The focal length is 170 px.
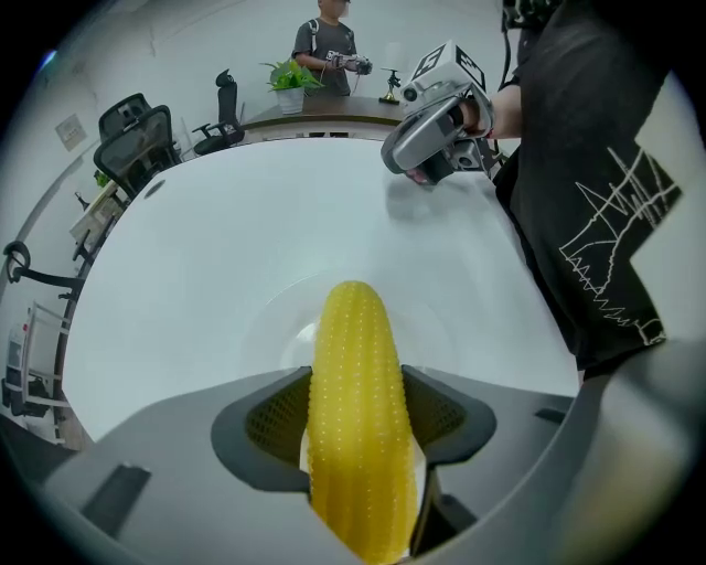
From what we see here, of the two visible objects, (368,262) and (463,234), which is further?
(463,234)

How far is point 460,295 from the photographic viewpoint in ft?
0.488

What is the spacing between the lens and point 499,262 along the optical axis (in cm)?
17.9

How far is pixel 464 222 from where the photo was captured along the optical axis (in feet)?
0.671

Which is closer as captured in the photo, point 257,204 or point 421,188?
point 257,204

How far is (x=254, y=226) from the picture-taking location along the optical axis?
165 mm

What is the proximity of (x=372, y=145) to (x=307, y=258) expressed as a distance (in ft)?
1.025

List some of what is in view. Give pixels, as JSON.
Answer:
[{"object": "plate", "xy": [421, 340]}, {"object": "standing person", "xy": [328, 45]}, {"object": "cob", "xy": [351, 332]}, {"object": "potted plant", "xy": [289, 78]}]

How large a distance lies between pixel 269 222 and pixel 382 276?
0.137 meters

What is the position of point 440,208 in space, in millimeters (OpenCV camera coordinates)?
(121, -109, 211)

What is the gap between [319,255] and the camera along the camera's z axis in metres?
0.154

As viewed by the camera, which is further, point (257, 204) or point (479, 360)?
point (257, 204)

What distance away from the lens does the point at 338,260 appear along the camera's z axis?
15.3 cm

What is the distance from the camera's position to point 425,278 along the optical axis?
15.3cm

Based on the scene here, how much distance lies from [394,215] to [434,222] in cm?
5.3

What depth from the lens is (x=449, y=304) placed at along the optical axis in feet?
0.470

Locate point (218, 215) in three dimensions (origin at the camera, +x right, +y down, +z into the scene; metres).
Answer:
(-0.176, -0.088, 0.170)

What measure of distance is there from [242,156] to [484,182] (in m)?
0.517
